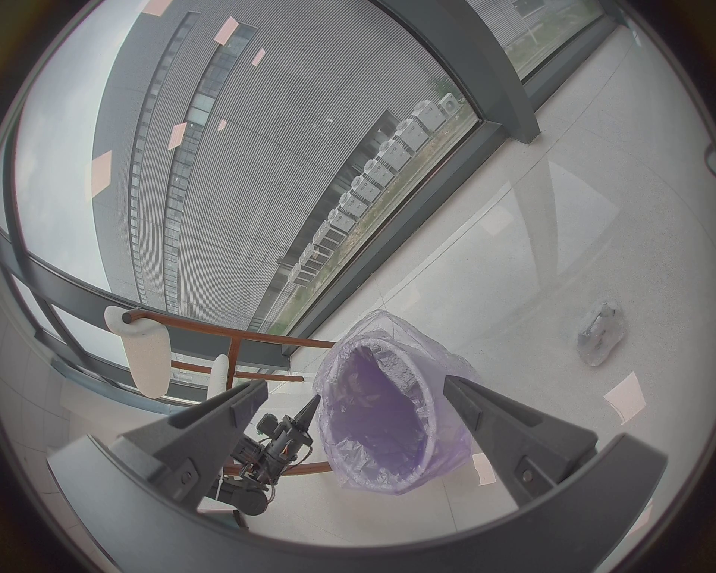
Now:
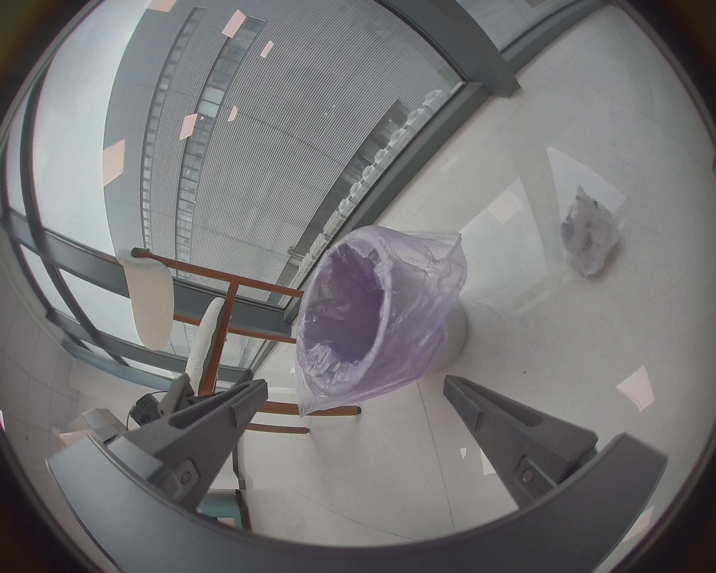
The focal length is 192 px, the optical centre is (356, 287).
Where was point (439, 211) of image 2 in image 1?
[451, 272]
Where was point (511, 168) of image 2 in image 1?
[529, 236]
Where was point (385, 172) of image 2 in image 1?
[393, 214]
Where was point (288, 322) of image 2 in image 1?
[287, 355]
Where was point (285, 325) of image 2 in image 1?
[283, 358]
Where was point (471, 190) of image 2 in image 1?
[487, 254]
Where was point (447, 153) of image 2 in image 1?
[459, 203]
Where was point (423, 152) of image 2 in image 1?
[433, 199]
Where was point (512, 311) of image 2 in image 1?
[519, 388]
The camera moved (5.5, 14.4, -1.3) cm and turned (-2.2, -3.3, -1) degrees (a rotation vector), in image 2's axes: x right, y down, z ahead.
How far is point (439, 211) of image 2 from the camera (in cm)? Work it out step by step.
Same point in image 1: (451, 272)
Lens distortion: too large to triangulate
Depth by eye ≈ 44.8 cm
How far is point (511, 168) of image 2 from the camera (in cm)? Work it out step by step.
Same point in image 1: (529, 236)
Lens distortion: too large to triangulate
Depth by eye ≈ 29.8 cm
